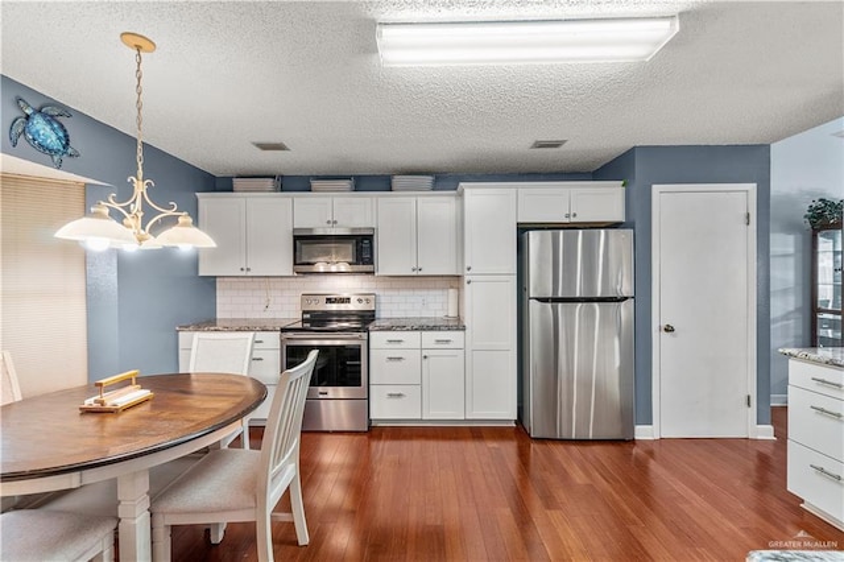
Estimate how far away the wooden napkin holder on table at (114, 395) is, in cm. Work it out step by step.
Edge pixels: (82, 411), (149, 389)
Real size: about 30.4 cm
Apparent size = sqrt((149 - 82)^2 + (411 - 389)^2) = 71 px
Focal length: about 410 px
Depth = focal length * real size / apparent size = 410 * 30.4 / 71 = 175.5 cm
